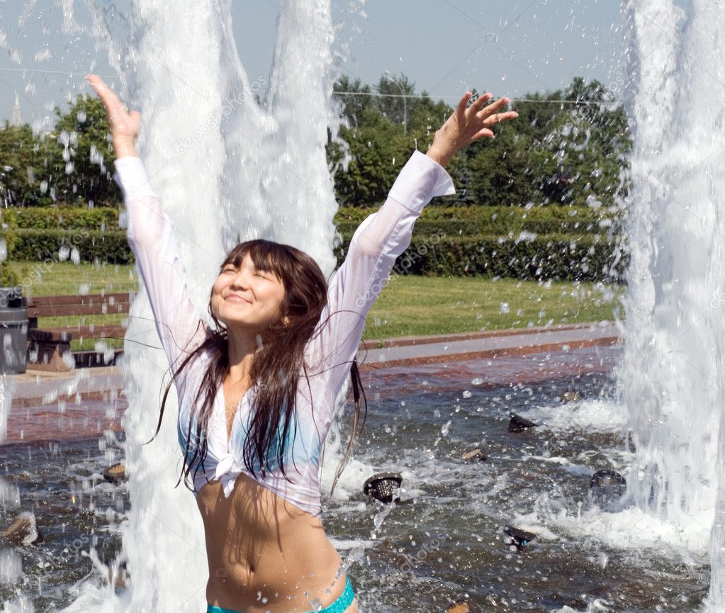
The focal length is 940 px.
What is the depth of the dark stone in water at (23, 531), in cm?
487.1
